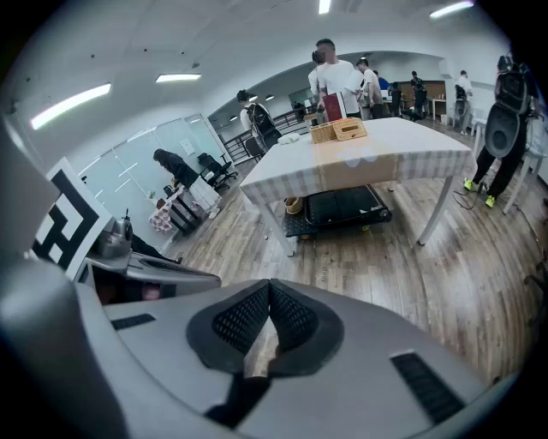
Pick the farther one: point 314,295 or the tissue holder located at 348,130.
tissue holder located at 348,130
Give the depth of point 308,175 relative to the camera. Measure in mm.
527
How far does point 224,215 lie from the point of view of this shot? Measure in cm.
218.0
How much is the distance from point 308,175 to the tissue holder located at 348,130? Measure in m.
0.431
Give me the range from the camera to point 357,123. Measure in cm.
57.0
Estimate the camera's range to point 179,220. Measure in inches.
95.2
